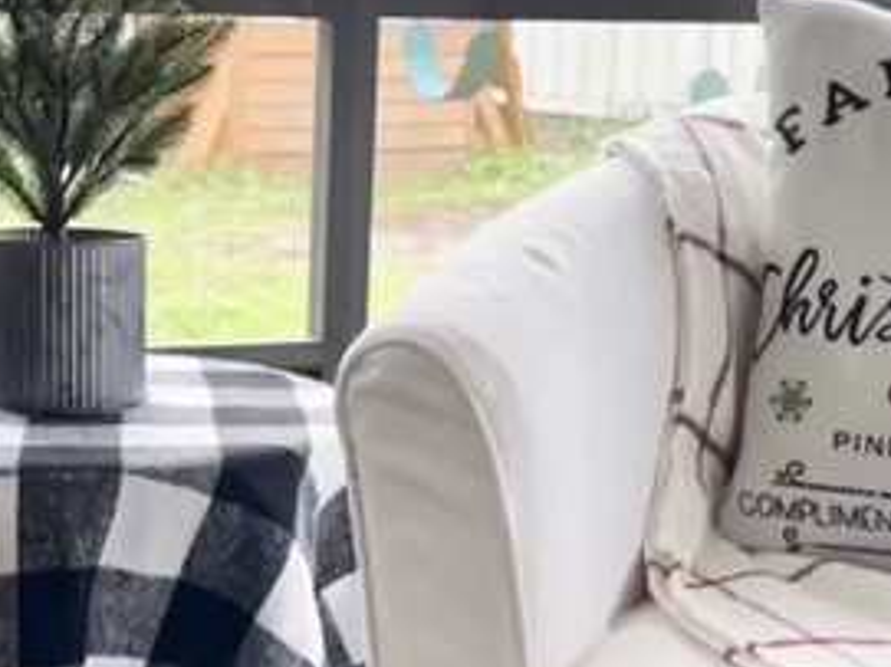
Estimate the distance that separates the white and black checkered cloth at x=37, y=652 and the gray ribbed planter pot at x=60, y=323. Measure in metres. Roughly is fine.
=> 0.3
